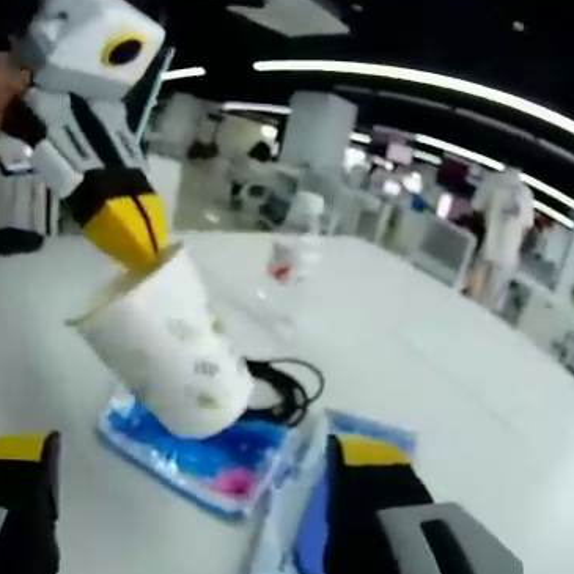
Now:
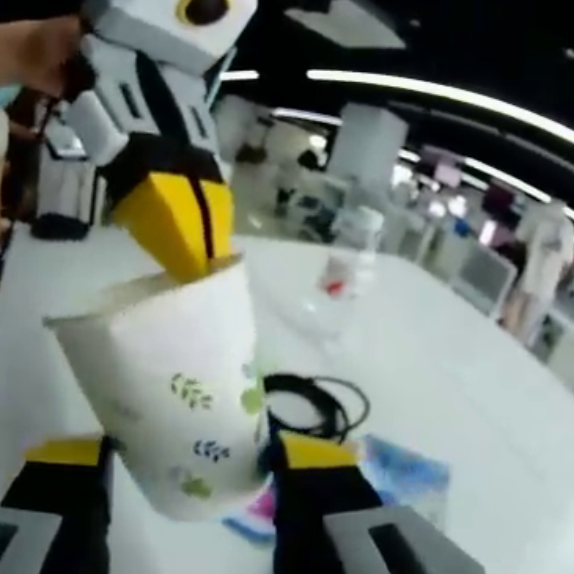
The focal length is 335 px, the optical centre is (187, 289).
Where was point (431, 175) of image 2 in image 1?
[383, 155]
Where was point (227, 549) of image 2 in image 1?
[200, 529]
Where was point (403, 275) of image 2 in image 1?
[359, 255]
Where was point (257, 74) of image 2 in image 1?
[203, 70]
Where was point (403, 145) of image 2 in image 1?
[354, 128]
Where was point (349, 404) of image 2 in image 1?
[306, 382]
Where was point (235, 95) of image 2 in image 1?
[182, 92]
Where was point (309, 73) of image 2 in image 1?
[255, 65]
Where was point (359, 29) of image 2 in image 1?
[302, 18]
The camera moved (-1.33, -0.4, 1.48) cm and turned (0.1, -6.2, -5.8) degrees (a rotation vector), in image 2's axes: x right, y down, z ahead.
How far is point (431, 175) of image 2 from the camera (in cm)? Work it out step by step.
Match in image 1: (383, 155)
Lens distortion: too large to triangulate
Depth ≈ 262.0 cm
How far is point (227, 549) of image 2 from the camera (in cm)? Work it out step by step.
Match in image 1: (200, 529)
Lens distortion: too large to triangulate
Depth ≈ 16.1 cm
